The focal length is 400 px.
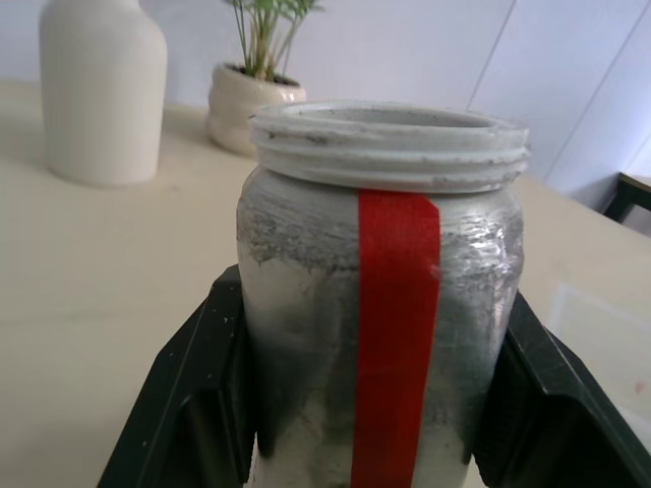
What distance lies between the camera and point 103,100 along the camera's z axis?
0.856 feet

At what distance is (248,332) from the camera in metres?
0.068

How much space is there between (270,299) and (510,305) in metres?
0.038

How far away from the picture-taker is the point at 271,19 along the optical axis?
1.407 feet

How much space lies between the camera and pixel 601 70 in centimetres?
84.2

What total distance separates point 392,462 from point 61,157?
0.296 meters

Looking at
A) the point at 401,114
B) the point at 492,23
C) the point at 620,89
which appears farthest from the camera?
the point at 620,89

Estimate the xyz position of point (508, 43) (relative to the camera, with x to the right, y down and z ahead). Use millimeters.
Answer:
(332, -368, 718)

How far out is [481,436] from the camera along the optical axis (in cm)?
7.0

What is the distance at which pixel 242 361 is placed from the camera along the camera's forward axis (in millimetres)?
66

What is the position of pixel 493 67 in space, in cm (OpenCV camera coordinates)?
(31.2, -33.0, 73.3)

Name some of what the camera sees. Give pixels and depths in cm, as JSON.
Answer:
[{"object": "jar", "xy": [387, 304], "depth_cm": 5.5}]

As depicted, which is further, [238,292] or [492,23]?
[492,23]

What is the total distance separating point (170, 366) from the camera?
6.1 cm

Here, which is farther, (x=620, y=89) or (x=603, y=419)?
(x=620, y=89)

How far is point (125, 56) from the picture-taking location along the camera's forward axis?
0.252 meters

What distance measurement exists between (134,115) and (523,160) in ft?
0.899
